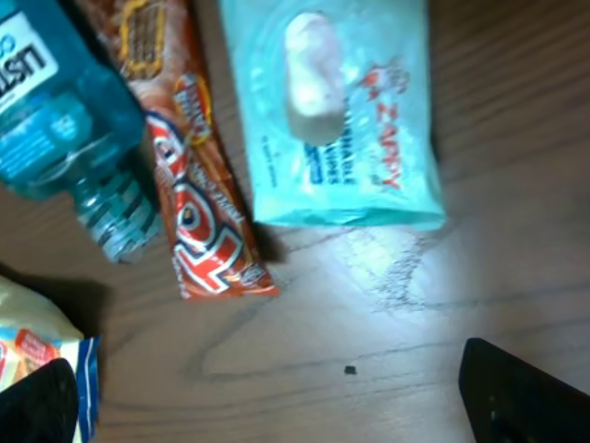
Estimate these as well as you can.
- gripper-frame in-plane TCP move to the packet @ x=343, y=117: right 0.030 m, up 0.047 m
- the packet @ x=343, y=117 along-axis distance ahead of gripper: 0.074 m
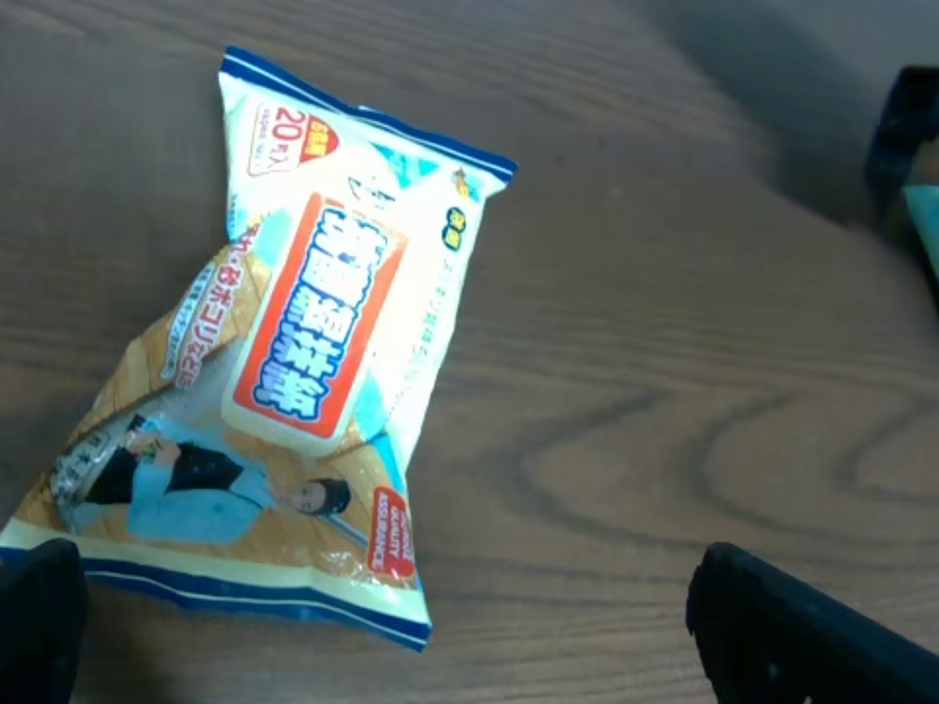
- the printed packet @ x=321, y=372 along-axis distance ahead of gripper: 0.131 m
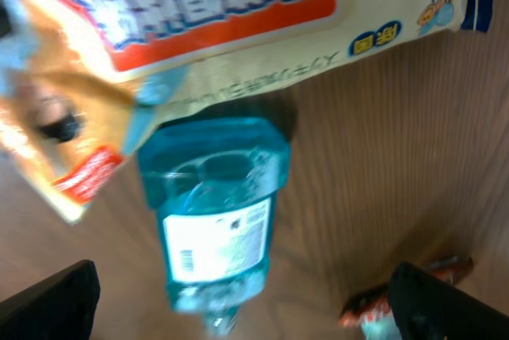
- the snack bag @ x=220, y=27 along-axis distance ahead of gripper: 0.042 m
